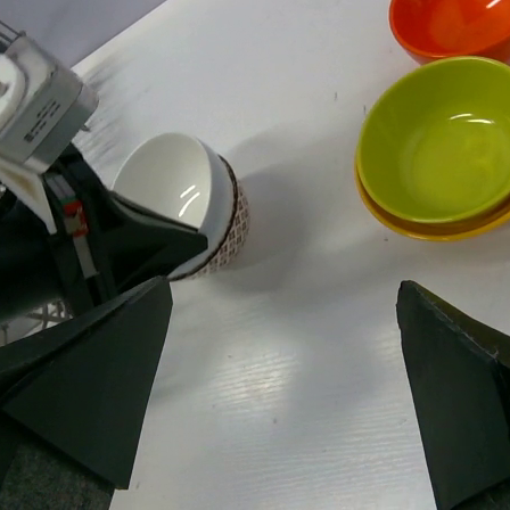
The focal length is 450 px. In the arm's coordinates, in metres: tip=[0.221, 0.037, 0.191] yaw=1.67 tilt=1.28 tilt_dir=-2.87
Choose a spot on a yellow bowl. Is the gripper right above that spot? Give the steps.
Yellow bowl: pixel (488, 220)
Where the gripper would land: (430, 349)
Offset right in the image ≈ 0.054 m
Offset up in the image ≈ 0.066 m
Image right, in the arm's axes = (cos(yaw), sin(yaw)) = (cos(1.67), sin(1.67)) = (-0.099, 0.995)
Image up, in the arm's axes = (-sin(yaw), cos(yaw)) = (-0.995, -0.099)
Move = offset right · image right + offset up · image up = 0.054 · (-0.099, 0.995) + 0.066 · (-0.995, -0.099) = (-0.071, 0.047) m
New position = tip + move = (0.221, 0.037) + (-0.071, 0.047) = (0.150, 0.084) m
Length of the move = √((-0.071)² + 0.047²) = 0.085 m
Lined up (within 0.02 m)? 0.085 ≥ 0.02, so no
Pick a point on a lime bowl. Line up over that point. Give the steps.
Lime bowl: pixel (451, 139)
Where the gripper would land: (430, 349)
Offset right in the image ≈ 0.034 m
Offset up in the image ≈ 0.142 m
Image right, in the arm's axes = (cos(yaw), sin(yaw)) = (cos(1.67), sin(1.67)) = (-0.099, 0.995)
Image up, in the arm's axes = (-sin(yaw), cos(yaw)) = (-0.995, -0.099)
Move = offset right · image right + offset up · image up = 0.034 · (-0.099, 0.995) + 0.142 · (-0.995, -0.099) = (-0.145, 0.020) m
New position = tip + move = (0.221, 0.037) + (-0.145, 0.020) = (0.076, 0.057) m
Length of the move = √((-0.145)² + 0.020²) = 0.146 m
Lined up before the move (within 0.02 m)? 0.146 ≥ 0.02, so no
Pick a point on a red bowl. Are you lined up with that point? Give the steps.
Red bowl: pixel (451, 9)
Where the gripper would land: (430, 349)
Offset right in the image ≈ 0.049 m
Offset up in the image ≈ 0.252 m
Image right, in the arm's axes = (cos(yaw), sin(yaw)) = (cos(1.67), sin(1.67)) = (-0.099, 0.995)
Image up, in the arm's axes = (-sin(yaw), cos(yaw)) = (-0.995, -0.099)
Move = offset right · image right + offset up · image up = 0.049 · (-0.099, 0.995) + 0.252 · (-0.995, -0.099) = (-0.256, 0.024) m
New position = tip + move = (0.221, 0.037) + (-0.256, 0.024) = (-0.035, 0.061) m
Length of the move = √((-0.256)² + 0.024²) = 0.257 m
Lined up (within 0.02 m)? 0.257 ≥ 0.02, so no
